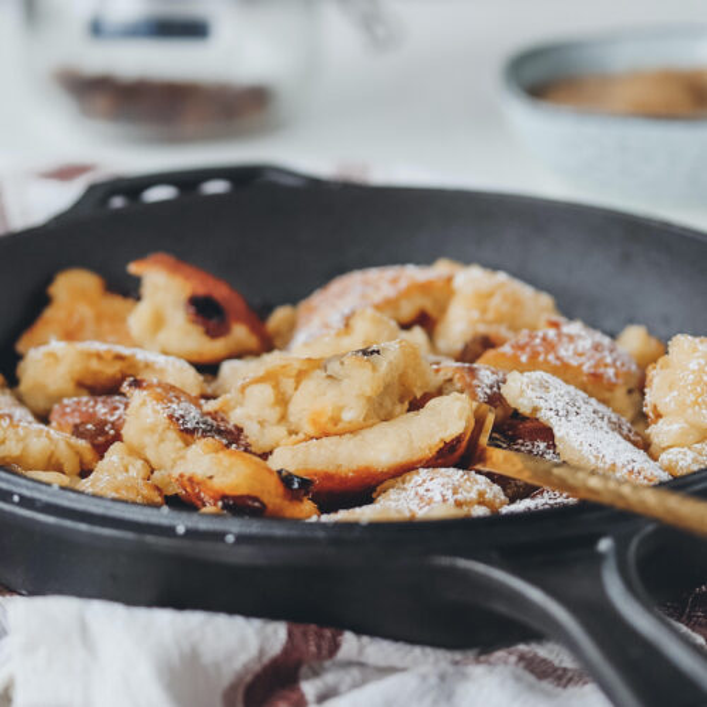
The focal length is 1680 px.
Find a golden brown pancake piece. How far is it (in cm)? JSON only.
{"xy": [576, 362], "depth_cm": 52.3}
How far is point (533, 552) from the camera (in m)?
0.404
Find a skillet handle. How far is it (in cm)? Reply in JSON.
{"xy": [181, 187], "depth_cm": 66.5}
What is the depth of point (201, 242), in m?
0.632
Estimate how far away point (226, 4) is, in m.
0.914
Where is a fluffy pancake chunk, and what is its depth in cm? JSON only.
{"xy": [323, 392], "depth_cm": 46.9}
